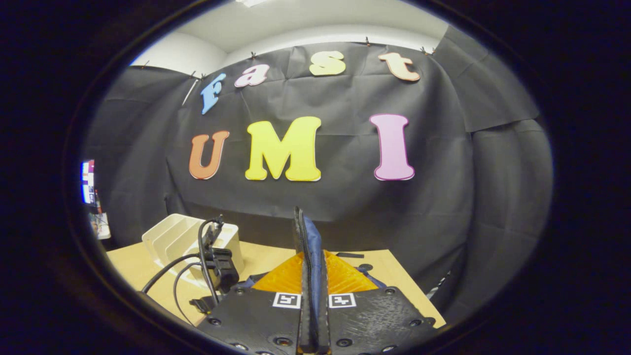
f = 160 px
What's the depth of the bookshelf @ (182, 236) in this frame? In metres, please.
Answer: ~0.367 metres.
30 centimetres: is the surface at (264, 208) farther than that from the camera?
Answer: Yes.
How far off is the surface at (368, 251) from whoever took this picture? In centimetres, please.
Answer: ~65.8 centimetres.
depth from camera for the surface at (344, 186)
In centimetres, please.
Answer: ~61.7 centimetres.
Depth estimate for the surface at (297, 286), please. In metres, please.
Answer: ~0.084 metres.
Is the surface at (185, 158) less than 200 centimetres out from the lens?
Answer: Yes.
